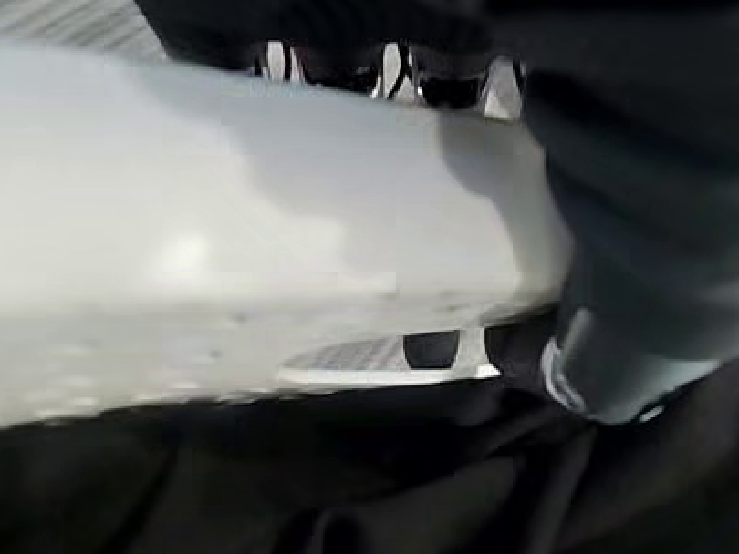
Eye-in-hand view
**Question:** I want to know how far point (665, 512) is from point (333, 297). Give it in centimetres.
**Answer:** 13.1 centimetres

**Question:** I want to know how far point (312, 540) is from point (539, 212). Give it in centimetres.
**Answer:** 10.5 centimetres

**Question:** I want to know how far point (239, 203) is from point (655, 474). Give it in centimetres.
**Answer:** 13.7 centimetres

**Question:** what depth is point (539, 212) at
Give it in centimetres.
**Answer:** 7.8 centimetres

